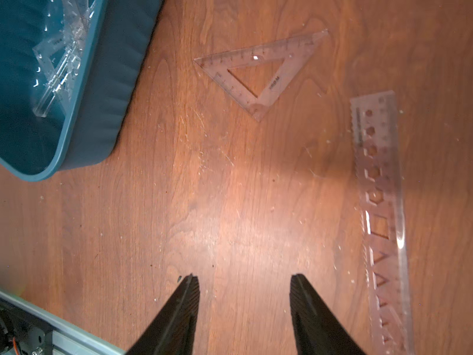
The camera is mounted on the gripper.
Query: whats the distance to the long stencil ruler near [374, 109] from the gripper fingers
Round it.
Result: 6 in
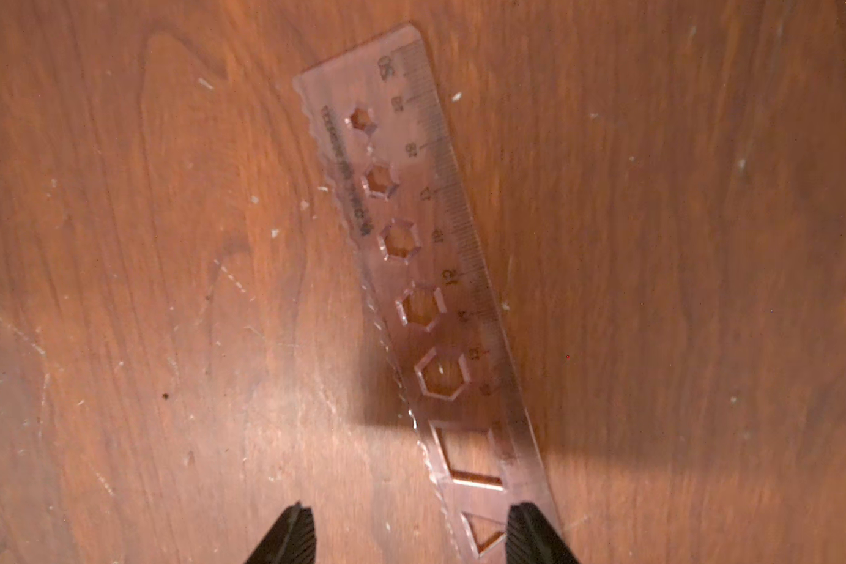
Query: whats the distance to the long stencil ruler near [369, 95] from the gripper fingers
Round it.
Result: 4 in
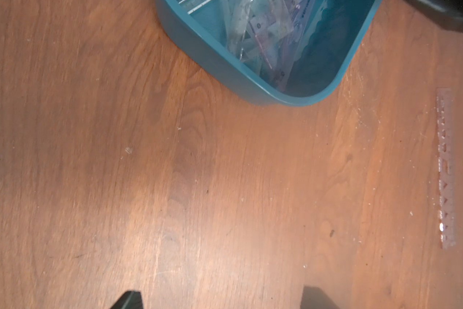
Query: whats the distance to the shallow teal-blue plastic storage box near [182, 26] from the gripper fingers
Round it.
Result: 6 in
